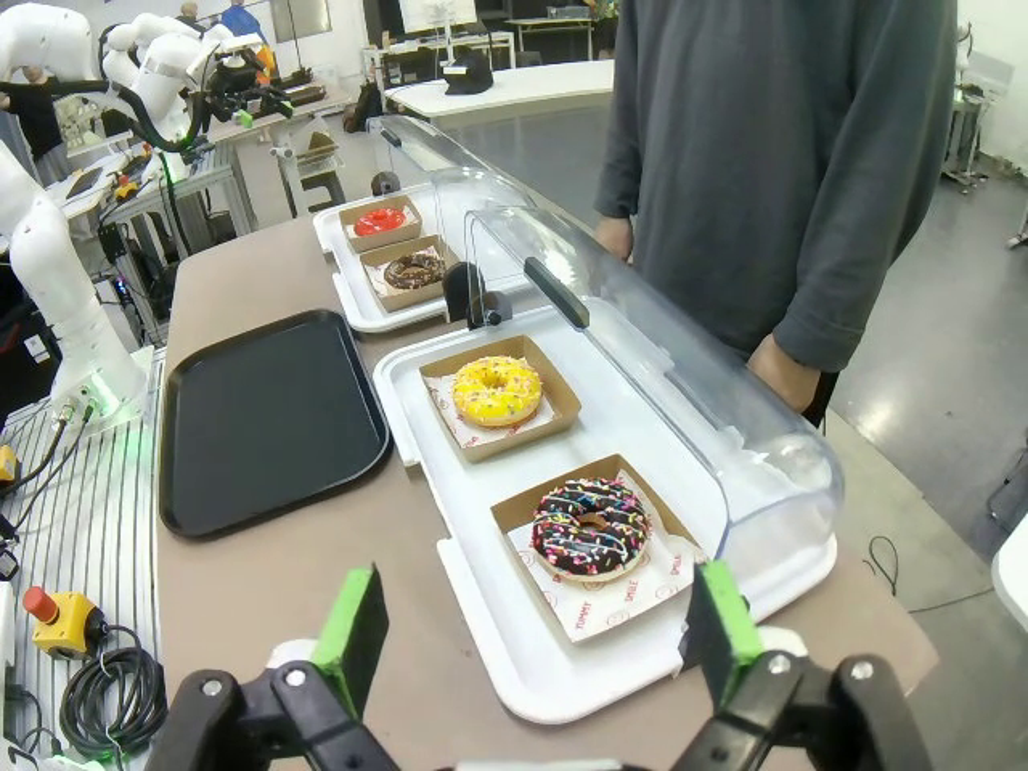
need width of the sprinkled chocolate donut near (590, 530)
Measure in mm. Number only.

91

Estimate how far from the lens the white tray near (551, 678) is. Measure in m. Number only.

0.383

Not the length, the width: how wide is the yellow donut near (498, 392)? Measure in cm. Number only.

8.9

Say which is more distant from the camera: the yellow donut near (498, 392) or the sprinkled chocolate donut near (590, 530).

yellow donut

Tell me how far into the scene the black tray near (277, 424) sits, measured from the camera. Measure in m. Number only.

0.625

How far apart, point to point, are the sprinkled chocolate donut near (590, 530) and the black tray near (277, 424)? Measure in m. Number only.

0.384

